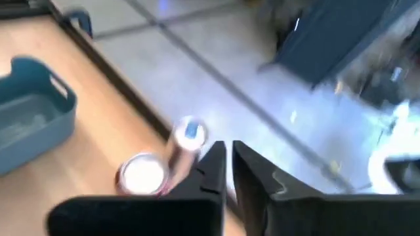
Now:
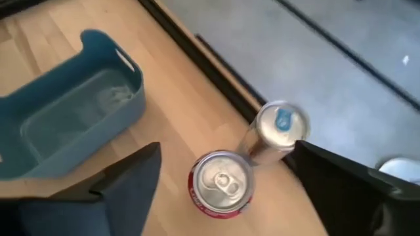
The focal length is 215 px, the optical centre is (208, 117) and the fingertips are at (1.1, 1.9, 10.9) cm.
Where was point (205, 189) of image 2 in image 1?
[131, 181]
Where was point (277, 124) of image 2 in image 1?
[187, 133]
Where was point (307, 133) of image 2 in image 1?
[207, 139]
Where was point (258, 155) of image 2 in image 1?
[174, 162]
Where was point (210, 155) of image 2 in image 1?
[135, 156]
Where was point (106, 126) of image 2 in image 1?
[29, 143]
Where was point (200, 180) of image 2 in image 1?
[126, 174]
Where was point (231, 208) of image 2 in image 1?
[152, 194]
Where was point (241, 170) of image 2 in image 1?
[160, 166]
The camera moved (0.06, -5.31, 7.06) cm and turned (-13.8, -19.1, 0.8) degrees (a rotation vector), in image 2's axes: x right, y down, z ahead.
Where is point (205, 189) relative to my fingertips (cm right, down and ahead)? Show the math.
In image 1: (131, 181)
Lens distortion: small
Without the rotation = (131, 181) rotated by (13.8, 19.1, -0.8) degrees = (208, 125)
Parallax in y = 125 − 189 = -64 px
Pixels from centre = 125 − 117 = 8 px
Depth = (focal length × move down − pixels from centre × move ahead) / parallax = (215 × (-5.31) − 8 × 7.06) / (-64) = (-1141.65 − 56.48) / (-64) = -1198.13 / (-64) = 18.7 cm
Right of the camera = (x − centre x) × depth / focal length = (205 − 208) × 18.7 / 215 = -0.3 cm
Down from the camera = (y − centre y) × depth / focal length = (189 − 117) × 18.7 / 215 = 6.3 cm
Offset = (right, down, depth) − fingertips = (-0.3, 6.3, 18.7) − (1.1, 1.9, 10.9) = (-1.4, 4.4, 7.8) cm
If I closed now, would that point be between the fingertips? no
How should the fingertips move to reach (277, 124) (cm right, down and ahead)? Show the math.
In image 1: (187, 133)
Lens distortion: small
Without the rotation = (187, 133) rotated by (13.8, 19.1, -0.8) degrees = (260, 80)
Parallax in y = 80 − 124 = -44 px
Pixels from centre = 80 − 117 = -37 px
Depth = (focal length × move down − pixels from centre × move ahead) / parallax = (215 × (-5.31) − (-37) × 7.06) / (-44) = (-1141.65 − (-261.22)) / (-44) = -880.43 / (-44) = 20.0 cm
Right of the camera = (x − centre x) × depth / focal length = (277 − 208) × 20.0 / 215 = 6.4 cm
Down from the camera = (y − centre y) × depth / focal length = (124 − 117) × 20.0 / 215 = 0.7 cm
Offset = (right, down, depth) − fingertips = (6.4, 0.7, 20.0) − (1.1, 1.9, 10.9) = (5.3, -1.2, 9.1) cm
If I closed now, would that point be between the fingertips? no
